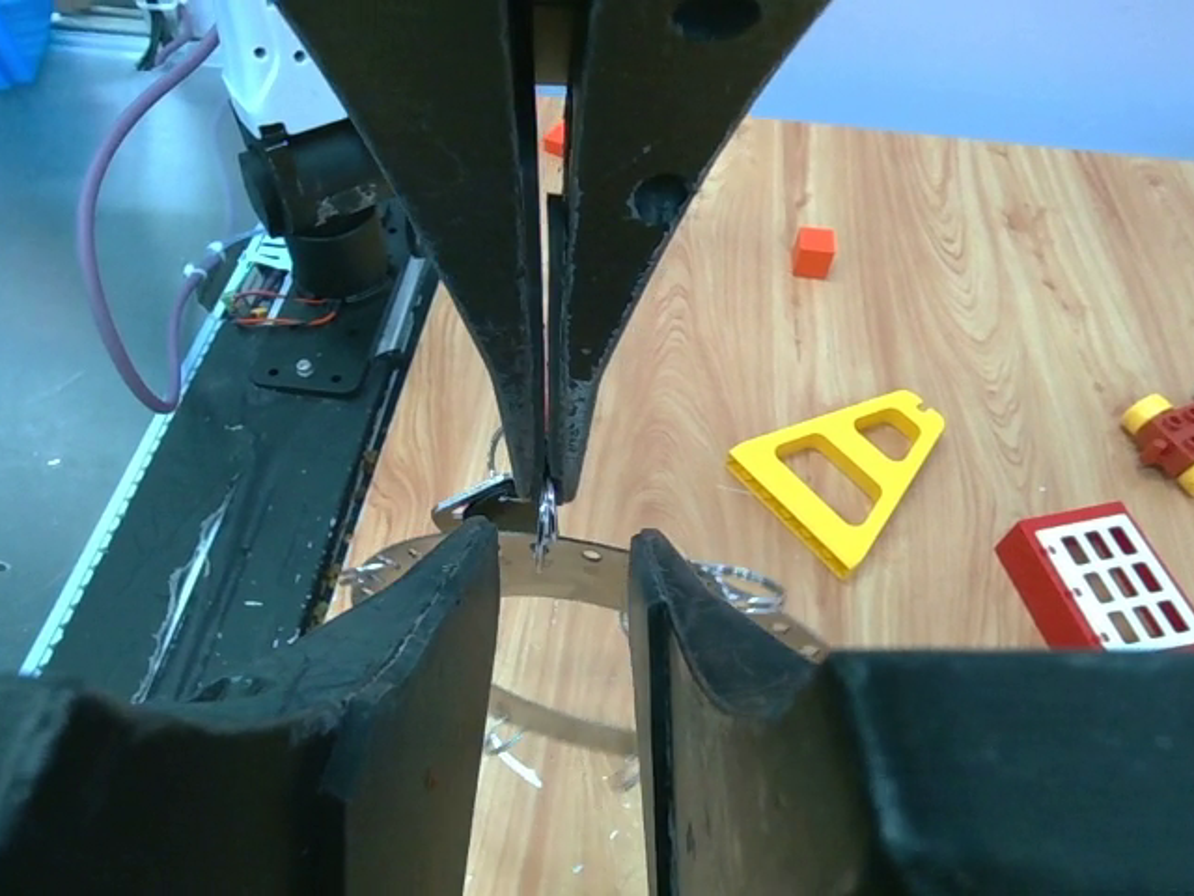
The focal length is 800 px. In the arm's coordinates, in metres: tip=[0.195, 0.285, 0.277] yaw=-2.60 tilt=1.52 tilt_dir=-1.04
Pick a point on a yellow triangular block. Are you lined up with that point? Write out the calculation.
Yellow triangular block: at (842, 540)
Going straight down, the gripper lands at: (562, 540)
Offset right in the image ≈ 0.156 m
Offset up in the image ≈ 0.144 m
Image right, in the arm's axes = (cos(yaw), sin(yaw)) = (cos(-2.60), sin(-2.60)) = (-0.857, -0.516)
Image up, in the arm's axes = (-sin(yaw), cos(yaw)) = (0.516, -0.857)
Move = offset right × image right + offset up × image up = 0.156 × (-0.857, -0.516) + 0.144 × (0.516, -0.857) = (-0.059, -0.204) m
New position = tip + move = (0.195, 0.285) + (-0.059, -0.204) = (0.136, 0.081) m
Distance to move = √((-0.059)² + (-0.204)²) = 0.212 m
Lined up (within 0.02 m)? 0.212 ≥ 0.02, so no
